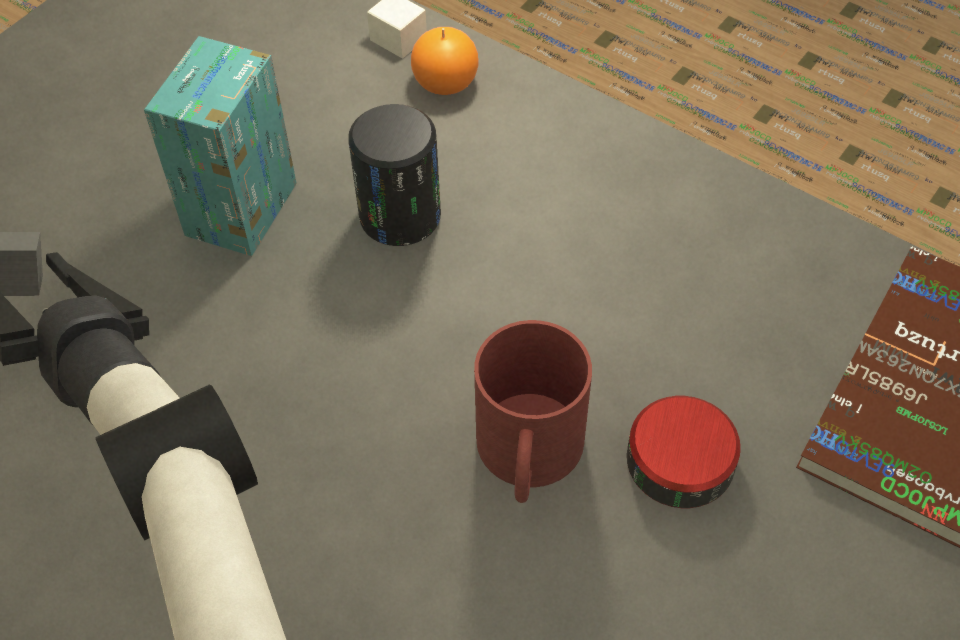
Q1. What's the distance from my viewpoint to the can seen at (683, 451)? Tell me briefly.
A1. It's 0.950 m away.

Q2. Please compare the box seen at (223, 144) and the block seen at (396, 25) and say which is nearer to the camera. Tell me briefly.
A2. The box is closer to the camera.

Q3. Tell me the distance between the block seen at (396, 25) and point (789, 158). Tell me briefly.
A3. The distance is about 1.205 m.

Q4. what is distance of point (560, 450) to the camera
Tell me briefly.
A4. It's 0.937 m away.

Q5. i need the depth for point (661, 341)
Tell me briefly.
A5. It's about 1.051 m away.

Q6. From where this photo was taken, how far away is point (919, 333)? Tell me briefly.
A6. It's 1.029 m away.

